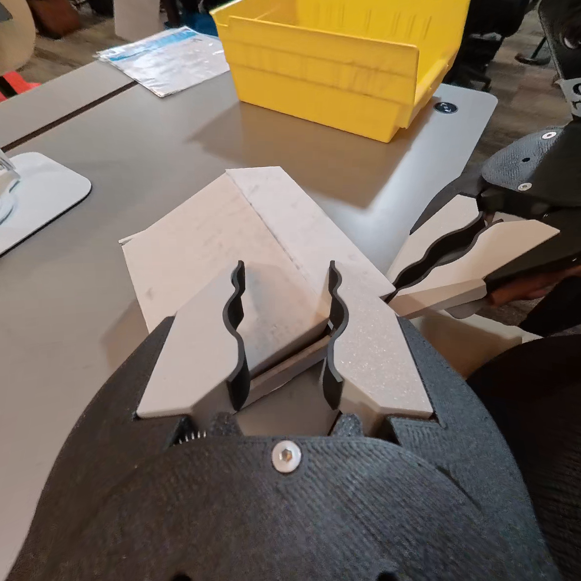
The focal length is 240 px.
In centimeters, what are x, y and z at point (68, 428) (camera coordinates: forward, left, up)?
(18.1, 16.4, -10.3)

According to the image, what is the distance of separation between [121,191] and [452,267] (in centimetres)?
37.1

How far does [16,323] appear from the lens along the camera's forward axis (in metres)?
0.225

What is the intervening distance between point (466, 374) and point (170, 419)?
0.298 meters

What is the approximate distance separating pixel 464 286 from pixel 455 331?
19.1 cm

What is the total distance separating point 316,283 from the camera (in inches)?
5.73

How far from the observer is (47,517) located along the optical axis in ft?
0.147

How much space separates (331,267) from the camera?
13.0 centimetres

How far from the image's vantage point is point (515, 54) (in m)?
2.087

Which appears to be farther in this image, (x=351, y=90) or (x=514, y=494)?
(x=351, y=90)

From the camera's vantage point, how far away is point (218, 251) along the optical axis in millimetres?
164

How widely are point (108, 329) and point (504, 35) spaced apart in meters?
2.250

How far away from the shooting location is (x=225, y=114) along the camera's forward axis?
1.291 feet

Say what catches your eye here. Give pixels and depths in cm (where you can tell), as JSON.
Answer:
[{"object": "clear plastic sleeve", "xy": [163, 59]}, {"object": "yellow bin", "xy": [330, 63], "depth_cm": 29.3}, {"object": "white mailer box", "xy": [204, 235], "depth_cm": 17.2}]

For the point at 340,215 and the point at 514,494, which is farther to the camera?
the point at 340,215

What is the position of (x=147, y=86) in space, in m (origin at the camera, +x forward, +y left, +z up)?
(0.446, 0.262, 0.373)

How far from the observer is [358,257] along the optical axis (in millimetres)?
163

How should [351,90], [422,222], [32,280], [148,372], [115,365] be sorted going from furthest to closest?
[351,90] → [32,280] → [115,365] → [422,222] → [148,372]
